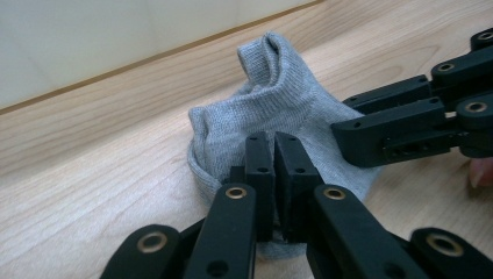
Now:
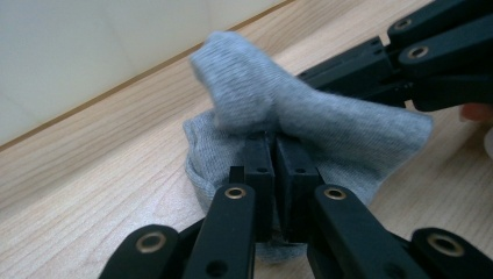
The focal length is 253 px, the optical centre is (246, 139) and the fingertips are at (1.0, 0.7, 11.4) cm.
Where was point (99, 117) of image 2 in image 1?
[116, 91]
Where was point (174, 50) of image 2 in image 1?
[199, 35]
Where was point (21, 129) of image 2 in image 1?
[34, 92]
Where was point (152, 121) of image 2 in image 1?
[172, 102]
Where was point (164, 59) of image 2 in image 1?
[187, 42]
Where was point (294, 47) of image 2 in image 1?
[315, 49]
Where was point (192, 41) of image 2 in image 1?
[217, 29]
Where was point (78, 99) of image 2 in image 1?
[97, 69]
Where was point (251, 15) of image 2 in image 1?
[276, 12]
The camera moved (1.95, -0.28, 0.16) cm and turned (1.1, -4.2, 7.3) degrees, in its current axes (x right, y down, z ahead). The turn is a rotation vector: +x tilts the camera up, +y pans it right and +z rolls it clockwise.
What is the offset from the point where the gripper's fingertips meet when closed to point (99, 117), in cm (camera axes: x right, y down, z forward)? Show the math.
Same point in image 1: (116, 91)
Lens distortion: small
With the camera's turn undone = (116, 91) rotated by (-1.1, 4.2, -7.3) degrees = (134, 113)
Shift in x = 134 - 99 = 35 px
Pixels from centre = 134 - 246 = -112 px
Depth = (focal length * move right - pixels from centre * move ahead) / shift = (253 * 1.95 - (-112) * 0.16) / 35 = (493.35 - (-17.92)) / 35 = 511.27 / 35 = 14.6 cm
Right of the camera = (x - centre x) * depth / focal length = (99 - 246) * 14.6 / 253 = -8.5 cm
Down from the camera = (y - centre y) * depth / focal length = (117 - 139) * 14.6 / 253 = -1.3 cm
From the fingertips = (right, down, depth) - fingertips = (-8.5, -1.3, 14.6) - (1.0, 0.7, 11.4) = (-9.5, -2.0, 3.2) cm
Is that point where the fingertips would close? no
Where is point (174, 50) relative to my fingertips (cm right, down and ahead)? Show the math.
Same point in image 1: (199, 35)
Lens distortion: small
With the camera's turn undone = (199, 35) rotated by (-1.1, 4.2, -7.3) degrees = (206, 47)
Shift in x = 206 - 174 = 32 px
Pixels from centre = 206 - 246 = -40 px
Depth = (focal length * move right - pixels from centre * move ahead) / shift = (253 * 1.95 - (-40) * 0.16) / 32 = (493.35 - (-6.4)) / 32 = 499.75 / 32 = 15.6 cm
Right of the camera = (x - centre x) * depth / focal length = (174 - 246) * 15.6 / 253 = -4.4 cm
Down from the camera = (y - centre y) * depth / focal length = (50 - 139) * 15.6 / 253 = -5.5 cm
From the fingertips = (right, down, depth) - fingertips = (-4.4, -5.5, 15.6) - (1.0, 0.7, 11.4) = (-5.4, -6.2, 4.2) cm
Is that point where the fingertips would close? no
